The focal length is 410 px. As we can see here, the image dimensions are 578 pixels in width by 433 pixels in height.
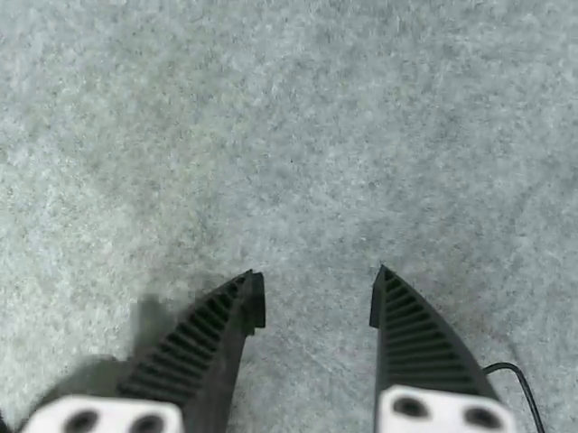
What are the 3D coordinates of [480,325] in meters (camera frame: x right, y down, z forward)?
(0.120, 0.070, 0.253)

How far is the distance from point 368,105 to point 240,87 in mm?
80

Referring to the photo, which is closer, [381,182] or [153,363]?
[153,363]

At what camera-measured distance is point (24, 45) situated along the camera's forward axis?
0.289m

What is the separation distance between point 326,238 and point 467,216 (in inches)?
3.35

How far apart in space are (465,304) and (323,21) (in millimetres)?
192

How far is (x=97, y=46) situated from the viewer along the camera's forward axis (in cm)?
27.7

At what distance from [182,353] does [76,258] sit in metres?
0.254

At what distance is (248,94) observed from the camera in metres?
0.260

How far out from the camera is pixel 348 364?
10.77 inches

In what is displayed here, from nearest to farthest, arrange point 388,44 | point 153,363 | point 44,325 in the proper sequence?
point 153,363 < point 388,44 < point 44,325

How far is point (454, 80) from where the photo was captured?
0.235m

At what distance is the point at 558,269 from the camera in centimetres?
23.8

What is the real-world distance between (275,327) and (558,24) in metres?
0.245

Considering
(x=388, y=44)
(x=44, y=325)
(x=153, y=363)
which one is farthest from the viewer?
(x=44, y=325)

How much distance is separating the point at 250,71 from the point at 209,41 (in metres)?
0.034

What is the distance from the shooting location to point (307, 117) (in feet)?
0.836

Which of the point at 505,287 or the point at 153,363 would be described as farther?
the point at 505,287

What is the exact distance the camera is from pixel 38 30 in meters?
0.285

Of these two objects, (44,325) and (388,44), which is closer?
(388,44)

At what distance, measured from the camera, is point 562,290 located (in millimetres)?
240

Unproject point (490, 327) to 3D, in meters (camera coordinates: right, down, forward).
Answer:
(0.126, 0.072, 0.251)

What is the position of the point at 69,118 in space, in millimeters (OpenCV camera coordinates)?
(-151, -65, 290)
